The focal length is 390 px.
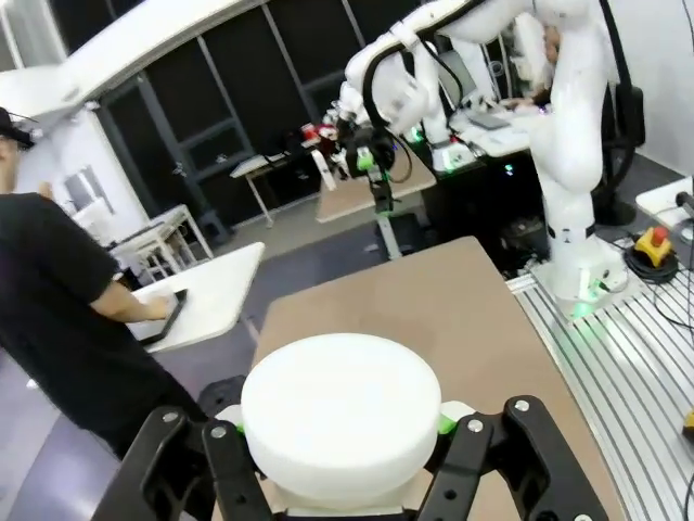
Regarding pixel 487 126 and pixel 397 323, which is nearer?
pixel 397 323

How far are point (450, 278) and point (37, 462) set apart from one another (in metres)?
3.298

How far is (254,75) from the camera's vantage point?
13.202 feet

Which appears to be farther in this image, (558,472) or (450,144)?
(450,144)

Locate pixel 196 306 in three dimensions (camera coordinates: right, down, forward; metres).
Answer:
(-0.505, 0.129, 1.271)

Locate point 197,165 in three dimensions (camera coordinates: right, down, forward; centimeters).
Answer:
(-182.0, -127.5, 451.9)

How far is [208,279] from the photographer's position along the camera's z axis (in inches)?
56.16

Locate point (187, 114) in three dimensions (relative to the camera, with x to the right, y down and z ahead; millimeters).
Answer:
(-1887, -1839, 4188)

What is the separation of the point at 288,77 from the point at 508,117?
9.301 ft

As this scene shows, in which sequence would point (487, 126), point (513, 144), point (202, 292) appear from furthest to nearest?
point (487, 126), point (513, 144), point (202, 292)

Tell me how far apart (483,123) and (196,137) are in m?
3.497

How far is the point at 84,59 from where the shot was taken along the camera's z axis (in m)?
3.375

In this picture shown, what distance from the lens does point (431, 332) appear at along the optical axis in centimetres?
74.6

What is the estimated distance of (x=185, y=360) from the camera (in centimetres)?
263.7

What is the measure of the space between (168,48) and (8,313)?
4172mm

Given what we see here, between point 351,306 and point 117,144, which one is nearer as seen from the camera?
point 351,306

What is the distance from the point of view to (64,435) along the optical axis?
2.326 metres

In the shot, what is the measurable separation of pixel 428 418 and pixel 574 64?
0.745 metres

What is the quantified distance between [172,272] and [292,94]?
2374mm

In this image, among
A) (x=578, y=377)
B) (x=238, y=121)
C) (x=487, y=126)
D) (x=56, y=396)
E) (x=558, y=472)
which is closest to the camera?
(x=558, y=472)

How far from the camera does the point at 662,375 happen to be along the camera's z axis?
22.10 inches

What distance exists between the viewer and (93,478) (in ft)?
6.023

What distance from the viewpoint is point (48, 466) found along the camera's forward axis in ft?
6.733
